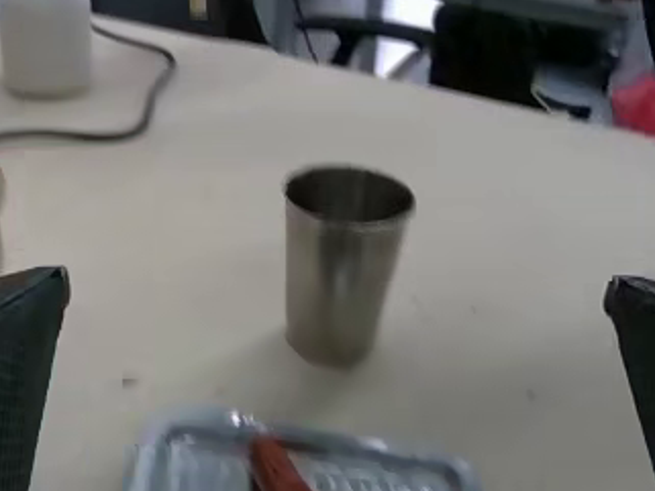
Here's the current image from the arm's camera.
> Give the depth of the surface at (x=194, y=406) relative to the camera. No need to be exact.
0.36 metres.
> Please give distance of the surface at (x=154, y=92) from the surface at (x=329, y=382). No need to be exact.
0.38 metres.
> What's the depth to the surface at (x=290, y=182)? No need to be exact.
0.39 metres.
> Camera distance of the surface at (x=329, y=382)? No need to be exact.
0.40 metres.
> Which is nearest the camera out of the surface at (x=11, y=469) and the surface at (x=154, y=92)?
The surface at (x=11, y=469).
